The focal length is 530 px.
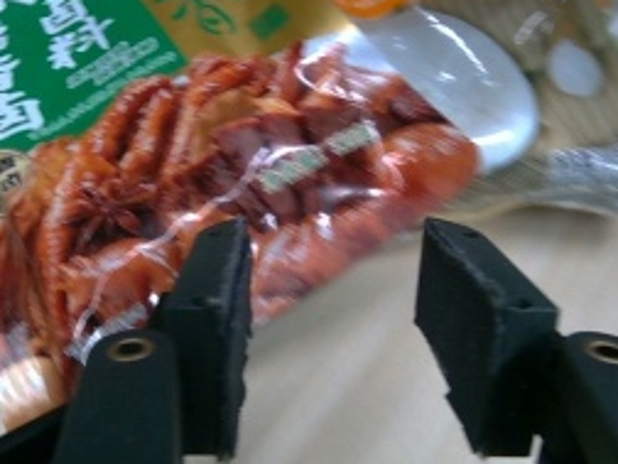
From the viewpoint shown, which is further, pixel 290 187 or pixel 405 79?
pixel 405 79

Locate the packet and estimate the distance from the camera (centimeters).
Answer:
(138, 155), 17.8 centimeters

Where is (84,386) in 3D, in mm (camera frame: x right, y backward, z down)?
(-27, -62, 18)

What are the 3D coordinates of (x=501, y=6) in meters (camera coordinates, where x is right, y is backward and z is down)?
(0.079, -0.219, -0.092)

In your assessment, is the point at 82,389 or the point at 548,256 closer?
the point at 82,389

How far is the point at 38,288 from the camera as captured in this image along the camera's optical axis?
164 millimetres

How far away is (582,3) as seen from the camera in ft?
0.717

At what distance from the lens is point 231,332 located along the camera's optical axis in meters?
0.076

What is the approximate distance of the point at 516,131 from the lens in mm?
192

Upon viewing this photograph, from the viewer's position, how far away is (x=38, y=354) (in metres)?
0.159

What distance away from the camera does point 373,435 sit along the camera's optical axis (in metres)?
0.160

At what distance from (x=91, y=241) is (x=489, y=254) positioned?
12.4cm

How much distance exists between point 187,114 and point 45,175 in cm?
5.3

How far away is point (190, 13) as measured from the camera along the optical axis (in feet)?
0.682

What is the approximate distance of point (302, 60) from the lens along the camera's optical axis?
0.626ft

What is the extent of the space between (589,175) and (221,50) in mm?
141

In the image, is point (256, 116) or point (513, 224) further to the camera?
point (513, 224)

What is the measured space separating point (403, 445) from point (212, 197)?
0.312 ft
